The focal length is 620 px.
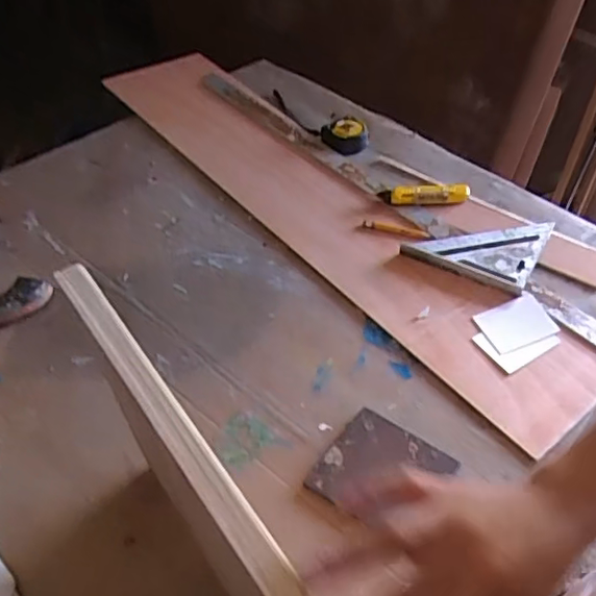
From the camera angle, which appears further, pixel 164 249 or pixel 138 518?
pixel 164 249

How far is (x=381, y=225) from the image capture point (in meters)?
0.926

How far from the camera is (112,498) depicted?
25.93 inches

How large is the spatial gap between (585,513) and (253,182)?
2.578 feet

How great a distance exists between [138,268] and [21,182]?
26.3cm

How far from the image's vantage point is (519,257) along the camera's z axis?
2.834 ft

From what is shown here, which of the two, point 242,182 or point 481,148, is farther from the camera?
point 481,148

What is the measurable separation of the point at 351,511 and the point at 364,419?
10.9 cm

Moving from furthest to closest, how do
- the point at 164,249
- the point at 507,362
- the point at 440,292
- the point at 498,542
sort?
the point at 164,249 → the point at 440,292 → the point at 507,362 → the point at 498,542

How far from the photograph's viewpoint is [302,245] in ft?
3.001

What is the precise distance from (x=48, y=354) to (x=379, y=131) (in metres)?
0.639

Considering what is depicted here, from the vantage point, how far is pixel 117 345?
0.426 metres

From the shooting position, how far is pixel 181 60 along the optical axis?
128.7cm

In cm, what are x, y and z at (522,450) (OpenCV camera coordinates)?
(25.1, 17.1, 65.6)

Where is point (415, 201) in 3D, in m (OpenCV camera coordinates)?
(0.184, -0.149, 0.952)

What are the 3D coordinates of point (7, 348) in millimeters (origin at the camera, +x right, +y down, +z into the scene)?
(-332, 62, 798)

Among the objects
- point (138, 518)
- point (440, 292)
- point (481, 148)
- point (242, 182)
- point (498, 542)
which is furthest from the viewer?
point (481, 148)

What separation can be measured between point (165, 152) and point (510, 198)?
22.24 inches

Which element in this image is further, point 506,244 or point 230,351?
point 506,244

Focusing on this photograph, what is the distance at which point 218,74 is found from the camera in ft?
4.083

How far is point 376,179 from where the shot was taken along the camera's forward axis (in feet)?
3.274

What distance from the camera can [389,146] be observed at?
3.564 feet

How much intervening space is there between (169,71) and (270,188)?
0.409 metres
